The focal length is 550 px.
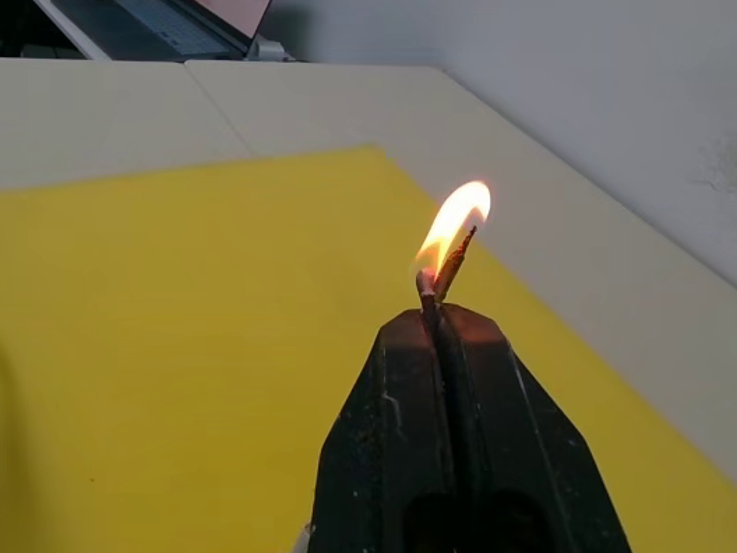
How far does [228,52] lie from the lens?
40.97 inches

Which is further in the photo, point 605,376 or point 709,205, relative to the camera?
point 709,205

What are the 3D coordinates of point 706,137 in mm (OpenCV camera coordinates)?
(375, -154, 583)

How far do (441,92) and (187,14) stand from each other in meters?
0.680

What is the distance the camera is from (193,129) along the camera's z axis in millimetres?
496

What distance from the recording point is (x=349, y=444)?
6.6cm

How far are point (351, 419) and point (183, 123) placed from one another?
489 mm

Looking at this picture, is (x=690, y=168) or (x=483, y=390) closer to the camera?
(x=483, y=390)

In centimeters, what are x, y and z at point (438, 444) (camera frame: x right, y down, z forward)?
(0.8, 2.0, 6.4)

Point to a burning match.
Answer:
(444, 271)

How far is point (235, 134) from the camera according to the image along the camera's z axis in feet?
1.674

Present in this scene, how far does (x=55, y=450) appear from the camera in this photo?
235 millimetres

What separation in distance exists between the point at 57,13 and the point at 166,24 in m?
0.188

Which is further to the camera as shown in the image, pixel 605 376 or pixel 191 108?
pixel 191 108

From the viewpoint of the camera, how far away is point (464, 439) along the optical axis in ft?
0.219

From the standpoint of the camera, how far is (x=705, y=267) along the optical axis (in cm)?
58.4

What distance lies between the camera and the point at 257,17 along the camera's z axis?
106.8 centimetres

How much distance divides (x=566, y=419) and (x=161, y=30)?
3.840 feet
